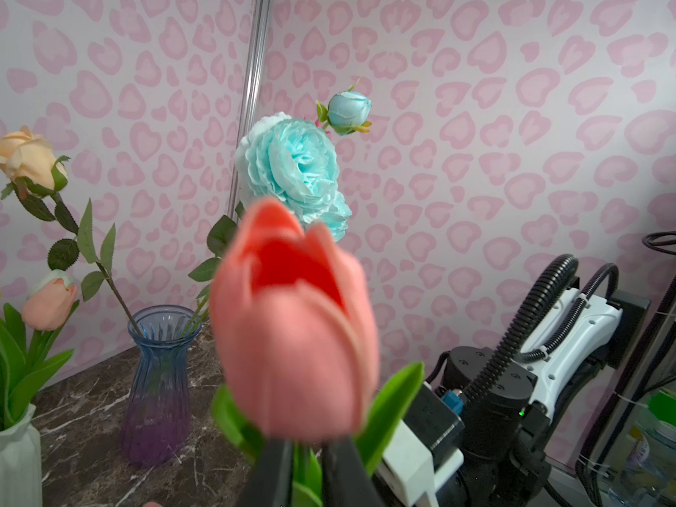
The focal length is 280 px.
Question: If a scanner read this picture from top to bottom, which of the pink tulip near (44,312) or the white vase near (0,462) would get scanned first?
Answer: The pink tulip

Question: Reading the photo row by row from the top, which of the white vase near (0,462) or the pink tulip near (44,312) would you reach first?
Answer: The pink tulip

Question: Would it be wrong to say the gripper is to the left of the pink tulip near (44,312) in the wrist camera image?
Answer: Yes

